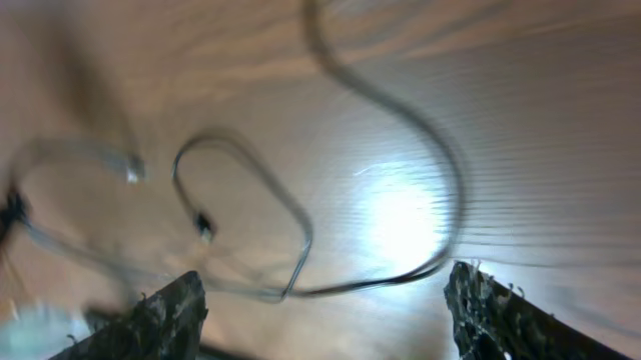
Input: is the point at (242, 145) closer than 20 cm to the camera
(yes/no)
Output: No
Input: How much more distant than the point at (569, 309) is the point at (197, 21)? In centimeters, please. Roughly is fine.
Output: About 5 cm.
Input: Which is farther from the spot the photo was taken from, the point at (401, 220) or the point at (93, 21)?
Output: I'd go with the point at (93, 21).
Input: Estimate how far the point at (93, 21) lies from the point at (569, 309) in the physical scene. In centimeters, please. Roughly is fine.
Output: approx 53 cm
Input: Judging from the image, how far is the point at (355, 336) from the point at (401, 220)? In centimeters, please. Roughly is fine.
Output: 17 cm or so.
